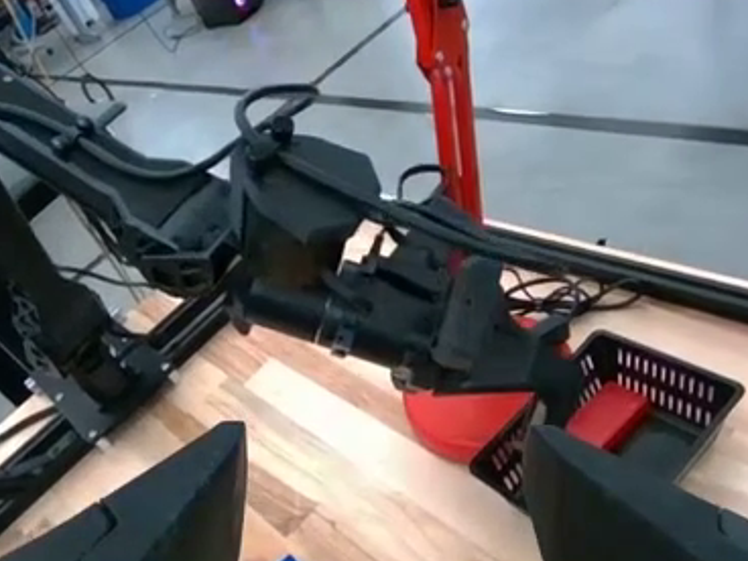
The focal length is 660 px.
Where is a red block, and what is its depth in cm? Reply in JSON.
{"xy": [616, 409], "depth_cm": 49.2}
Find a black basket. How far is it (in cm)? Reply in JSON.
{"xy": [694, 397], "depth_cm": 46.5}
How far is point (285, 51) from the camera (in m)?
4.17
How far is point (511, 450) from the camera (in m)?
0.48
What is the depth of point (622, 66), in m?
2.51
